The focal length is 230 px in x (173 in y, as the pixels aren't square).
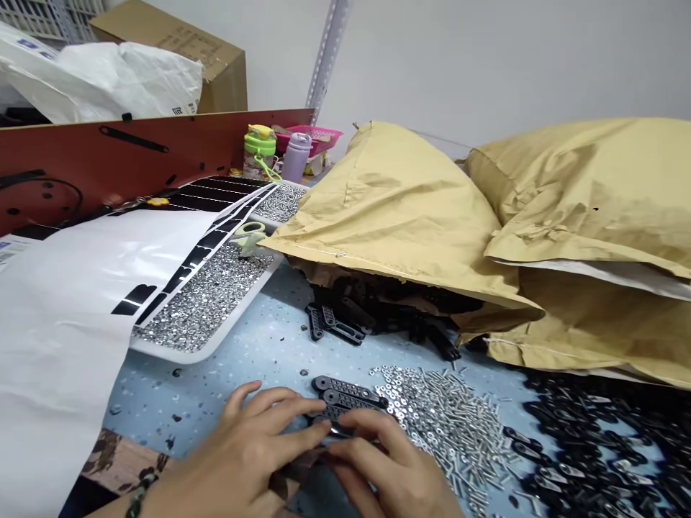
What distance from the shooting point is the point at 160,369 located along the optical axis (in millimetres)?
235

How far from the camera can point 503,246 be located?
365 mm

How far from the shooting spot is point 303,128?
0.83 meters

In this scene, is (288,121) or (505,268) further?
(288,121)

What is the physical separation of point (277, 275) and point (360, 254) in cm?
17.5

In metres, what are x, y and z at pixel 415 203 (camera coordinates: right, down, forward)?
(0.113, -0.126, 0.416)

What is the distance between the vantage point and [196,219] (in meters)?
0.36

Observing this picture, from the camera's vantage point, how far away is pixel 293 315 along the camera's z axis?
1.184ft

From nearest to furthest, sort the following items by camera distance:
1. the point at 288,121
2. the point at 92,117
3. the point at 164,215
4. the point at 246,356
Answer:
1. the point at 246,356
2. the point at 164,215
3. the point at 92,117
4. the point at 288,121

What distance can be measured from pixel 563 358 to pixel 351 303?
360 millimetres

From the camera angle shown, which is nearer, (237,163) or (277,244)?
(277,244)

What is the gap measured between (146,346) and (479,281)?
426 millimetres

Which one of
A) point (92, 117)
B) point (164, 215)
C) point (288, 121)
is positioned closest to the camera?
point (164, 215)

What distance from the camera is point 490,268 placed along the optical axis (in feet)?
1.27

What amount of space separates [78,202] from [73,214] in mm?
28

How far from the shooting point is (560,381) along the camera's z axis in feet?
1.48

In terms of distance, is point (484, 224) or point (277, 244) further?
point (484, 224)

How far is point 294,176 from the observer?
0.71m

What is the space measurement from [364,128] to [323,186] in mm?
438

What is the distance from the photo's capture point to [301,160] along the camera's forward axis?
0.68m

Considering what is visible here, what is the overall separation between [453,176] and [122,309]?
57.6 centimetres

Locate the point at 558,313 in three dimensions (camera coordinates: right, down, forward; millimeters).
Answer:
(342, 120, 448)

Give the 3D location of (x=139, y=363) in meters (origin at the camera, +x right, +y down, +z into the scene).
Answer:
(-0.248, 0.168, 0.231)
